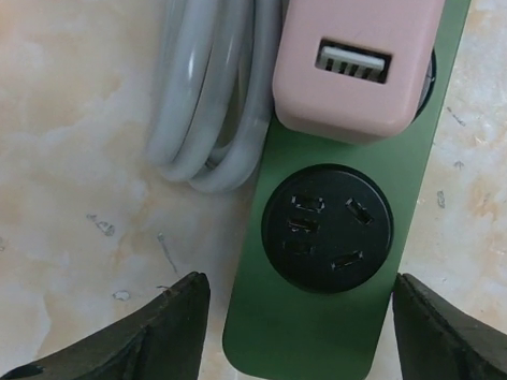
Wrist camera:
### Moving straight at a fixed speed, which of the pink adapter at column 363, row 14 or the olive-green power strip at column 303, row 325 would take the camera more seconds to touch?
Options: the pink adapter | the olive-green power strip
the olive-green power strip

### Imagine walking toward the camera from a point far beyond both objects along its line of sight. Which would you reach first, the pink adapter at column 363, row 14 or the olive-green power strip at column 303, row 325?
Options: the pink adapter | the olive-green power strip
the olive-green power strip

